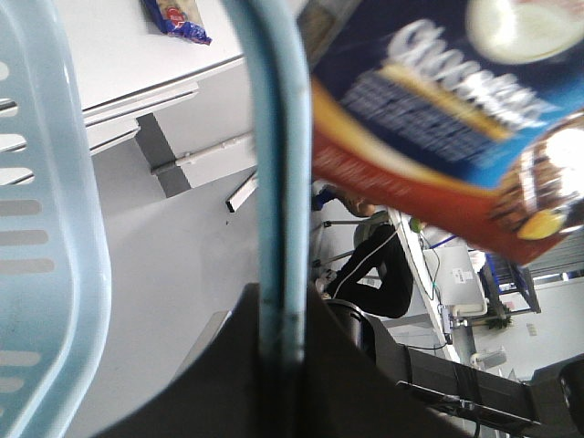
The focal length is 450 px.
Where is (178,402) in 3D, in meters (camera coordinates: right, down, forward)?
(-0.016, 0.031, 0.070)

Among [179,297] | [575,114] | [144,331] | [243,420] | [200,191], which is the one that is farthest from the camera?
[200,191]

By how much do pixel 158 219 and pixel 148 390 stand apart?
55.2cm

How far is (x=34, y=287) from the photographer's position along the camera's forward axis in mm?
253

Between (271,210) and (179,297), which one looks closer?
(271,210)

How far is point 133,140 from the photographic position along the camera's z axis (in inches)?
62.09

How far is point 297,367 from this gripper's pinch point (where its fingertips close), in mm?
32

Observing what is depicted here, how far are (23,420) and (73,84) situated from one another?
0.162 m

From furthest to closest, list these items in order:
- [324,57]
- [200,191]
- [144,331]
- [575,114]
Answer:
1. [200,191]
2. [144,331]
3. [575,114]
4. [324,57]

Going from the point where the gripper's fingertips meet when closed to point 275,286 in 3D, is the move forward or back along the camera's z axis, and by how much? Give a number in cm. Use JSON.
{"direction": "back", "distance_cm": 2.9}

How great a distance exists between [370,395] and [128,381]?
137.2 centimetres

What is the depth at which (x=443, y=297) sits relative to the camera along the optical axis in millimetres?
2104

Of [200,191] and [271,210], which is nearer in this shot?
[271,210]

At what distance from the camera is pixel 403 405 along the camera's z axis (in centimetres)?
7.0

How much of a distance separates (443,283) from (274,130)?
218.8 cm

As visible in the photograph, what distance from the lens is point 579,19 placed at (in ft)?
0.522

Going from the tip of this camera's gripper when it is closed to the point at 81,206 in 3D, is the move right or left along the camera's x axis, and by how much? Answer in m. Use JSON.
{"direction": "left", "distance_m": 0.109}

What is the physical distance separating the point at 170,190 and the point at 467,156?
1.534 m

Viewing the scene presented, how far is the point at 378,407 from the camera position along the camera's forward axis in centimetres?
6.9

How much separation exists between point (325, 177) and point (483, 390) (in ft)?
1.415

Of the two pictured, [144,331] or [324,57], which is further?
[144,331]

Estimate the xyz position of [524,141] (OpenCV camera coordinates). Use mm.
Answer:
(83, -20, 154)

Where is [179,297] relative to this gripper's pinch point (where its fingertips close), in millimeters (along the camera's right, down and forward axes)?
(-353, 310, 1450)

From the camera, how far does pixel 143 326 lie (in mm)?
1386

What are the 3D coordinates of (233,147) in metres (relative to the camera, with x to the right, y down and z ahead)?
(-0.157, -0.172, 1.481)

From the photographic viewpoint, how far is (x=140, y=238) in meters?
1.473

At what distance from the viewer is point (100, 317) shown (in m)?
0.254
